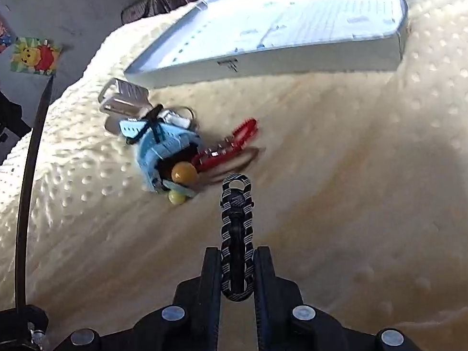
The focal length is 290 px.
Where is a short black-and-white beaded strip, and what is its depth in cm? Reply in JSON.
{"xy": [225, 203], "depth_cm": 13.2}
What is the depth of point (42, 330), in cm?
12.6
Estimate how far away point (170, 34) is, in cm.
44.1
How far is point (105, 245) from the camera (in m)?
0.211
